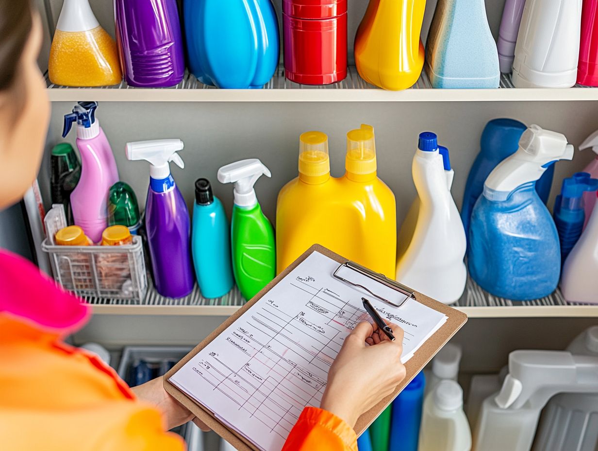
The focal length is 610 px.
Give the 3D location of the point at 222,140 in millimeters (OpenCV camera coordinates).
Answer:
(-136, -150, 1086)

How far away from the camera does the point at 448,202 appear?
1000 millimetres

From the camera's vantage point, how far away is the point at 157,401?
73 cm

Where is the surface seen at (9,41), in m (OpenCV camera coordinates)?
(-0.12, -0.08, 0.26)

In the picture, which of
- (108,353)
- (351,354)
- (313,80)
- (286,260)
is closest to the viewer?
(351,354)

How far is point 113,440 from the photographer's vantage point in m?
0.27

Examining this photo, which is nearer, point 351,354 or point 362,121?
point 351,354

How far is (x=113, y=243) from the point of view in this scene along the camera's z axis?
1.02m

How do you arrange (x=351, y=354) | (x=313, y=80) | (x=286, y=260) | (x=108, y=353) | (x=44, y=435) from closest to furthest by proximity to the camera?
1. (x=44, y=435)
2. (x=351, y=354)
3. (x=313, y=80)
4. (x=286, y=260)
5. (x=108, y=353)

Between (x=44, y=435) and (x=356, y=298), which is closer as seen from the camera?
(x=44, y=435)

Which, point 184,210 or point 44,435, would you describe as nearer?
point 44,435

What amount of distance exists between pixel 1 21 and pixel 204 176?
0.87 m

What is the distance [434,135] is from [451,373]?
52 centimetres

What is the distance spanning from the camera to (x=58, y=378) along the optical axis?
0.87 ft

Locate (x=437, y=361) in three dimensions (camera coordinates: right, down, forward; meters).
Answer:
(0.28, 0.27, 1.23)

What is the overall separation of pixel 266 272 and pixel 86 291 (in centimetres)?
32

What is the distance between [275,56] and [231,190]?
1.03 ft

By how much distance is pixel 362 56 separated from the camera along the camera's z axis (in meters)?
0.87

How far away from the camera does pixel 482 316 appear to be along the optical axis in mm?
1055

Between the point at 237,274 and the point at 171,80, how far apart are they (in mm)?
357

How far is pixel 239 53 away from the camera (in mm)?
845

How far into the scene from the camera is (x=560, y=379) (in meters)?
1.14

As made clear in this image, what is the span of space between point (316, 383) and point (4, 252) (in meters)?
0.47
